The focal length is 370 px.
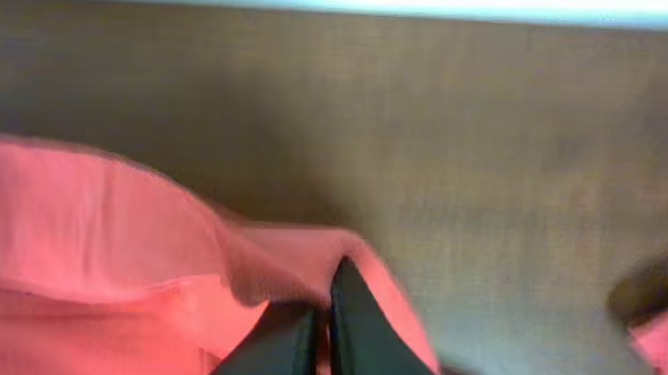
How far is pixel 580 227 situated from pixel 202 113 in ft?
0.68

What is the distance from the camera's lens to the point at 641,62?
0.20m

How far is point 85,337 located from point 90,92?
133 mm

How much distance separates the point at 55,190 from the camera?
0.612 feet

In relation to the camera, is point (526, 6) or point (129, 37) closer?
point (526, 6)

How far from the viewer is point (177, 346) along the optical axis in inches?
7.39

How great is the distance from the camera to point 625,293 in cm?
19.1

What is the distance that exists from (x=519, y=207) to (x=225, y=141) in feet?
0.52

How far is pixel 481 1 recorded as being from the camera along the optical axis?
0.18m

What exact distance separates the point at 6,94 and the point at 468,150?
10.04 inches

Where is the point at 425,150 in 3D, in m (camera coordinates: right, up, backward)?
(0.048, 0.020, -0.195)

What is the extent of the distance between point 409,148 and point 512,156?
0.175 ft

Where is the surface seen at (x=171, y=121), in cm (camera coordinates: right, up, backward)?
(-8.8, 3.6, -19.6)

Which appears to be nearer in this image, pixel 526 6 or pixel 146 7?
pixel 526 6

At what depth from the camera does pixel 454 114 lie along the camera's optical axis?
0.20 m

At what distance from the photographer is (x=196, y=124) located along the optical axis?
19.6 centimetres

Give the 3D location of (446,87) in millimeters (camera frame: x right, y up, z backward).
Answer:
(59, 53, -197)

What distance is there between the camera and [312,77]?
197 millimetres

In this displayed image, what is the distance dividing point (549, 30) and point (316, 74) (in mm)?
126

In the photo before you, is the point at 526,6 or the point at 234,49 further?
the point at 234,49

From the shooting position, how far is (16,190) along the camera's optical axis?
0.614 ft
